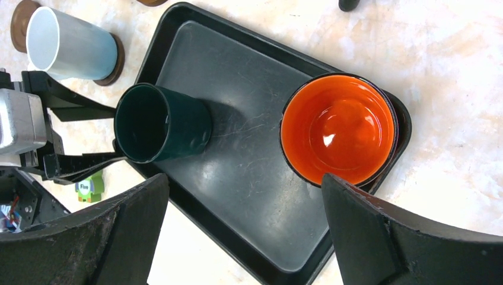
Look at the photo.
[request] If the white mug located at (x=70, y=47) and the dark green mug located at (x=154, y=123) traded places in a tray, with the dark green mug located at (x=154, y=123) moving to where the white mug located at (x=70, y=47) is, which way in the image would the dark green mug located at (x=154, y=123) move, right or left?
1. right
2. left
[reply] 2.
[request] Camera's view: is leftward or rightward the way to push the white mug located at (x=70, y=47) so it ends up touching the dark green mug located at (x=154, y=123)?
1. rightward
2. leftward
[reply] 1.
